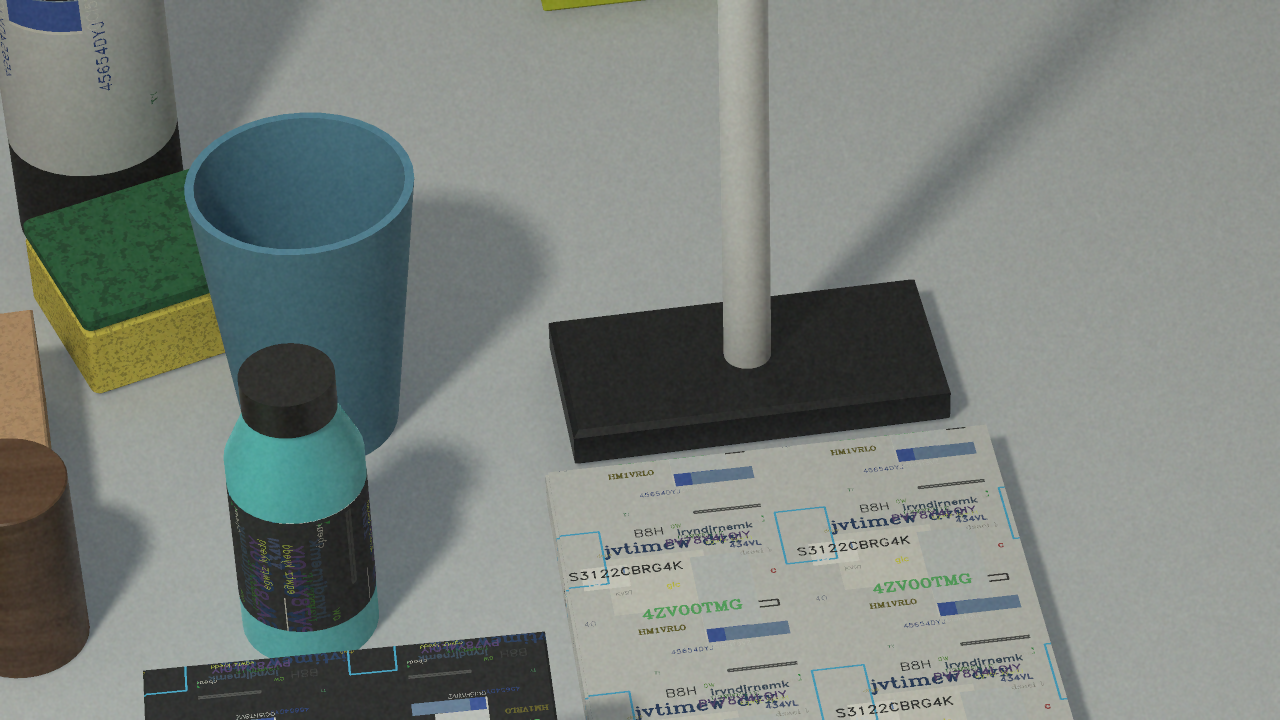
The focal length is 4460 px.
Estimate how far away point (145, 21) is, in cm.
152.6
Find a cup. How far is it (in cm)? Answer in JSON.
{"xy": [320, 287], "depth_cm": 143.1}
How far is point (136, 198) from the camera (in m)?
1.550
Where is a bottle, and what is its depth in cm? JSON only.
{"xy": [299, 508], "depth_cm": 137.7}
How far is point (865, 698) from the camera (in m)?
1.385
